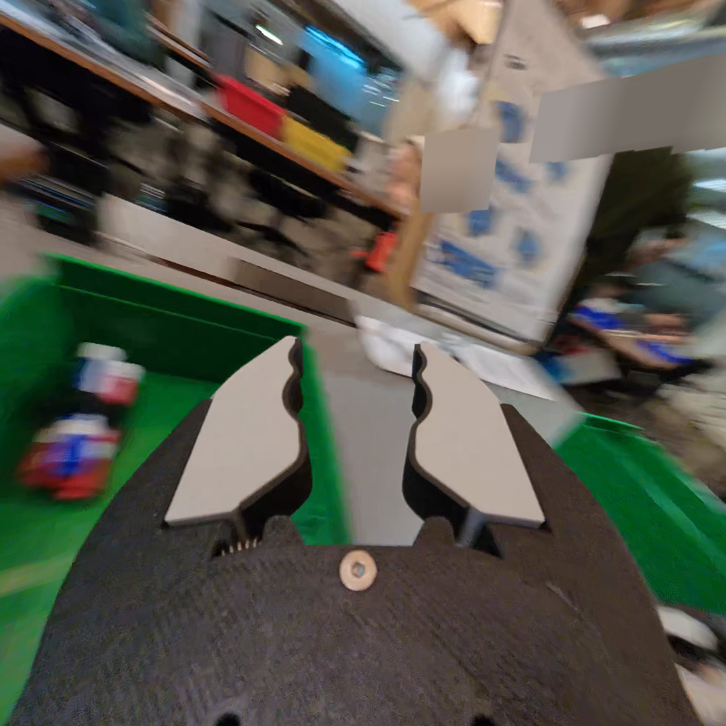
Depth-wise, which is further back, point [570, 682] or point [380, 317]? point [380, 317]
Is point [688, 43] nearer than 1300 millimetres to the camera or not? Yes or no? no
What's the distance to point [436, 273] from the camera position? approx. 446 millimetres
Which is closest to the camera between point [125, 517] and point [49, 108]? point [125, 517]
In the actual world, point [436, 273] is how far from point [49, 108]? approx. 2366 millimetres
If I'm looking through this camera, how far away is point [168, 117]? approx. 1428 millimetres
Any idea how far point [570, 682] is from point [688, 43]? approx. 4094 millimetres
